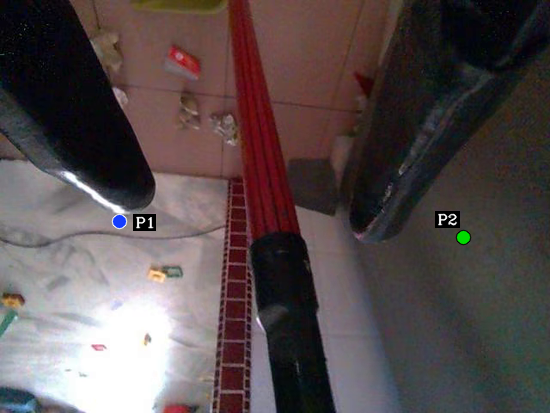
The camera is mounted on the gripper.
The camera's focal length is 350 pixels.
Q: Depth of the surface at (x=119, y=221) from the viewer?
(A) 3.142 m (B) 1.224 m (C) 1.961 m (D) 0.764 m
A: (B)
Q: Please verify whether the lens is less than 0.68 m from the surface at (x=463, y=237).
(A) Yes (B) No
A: (A)
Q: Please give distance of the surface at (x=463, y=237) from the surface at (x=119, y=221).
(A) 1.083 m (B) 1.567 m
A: (A)
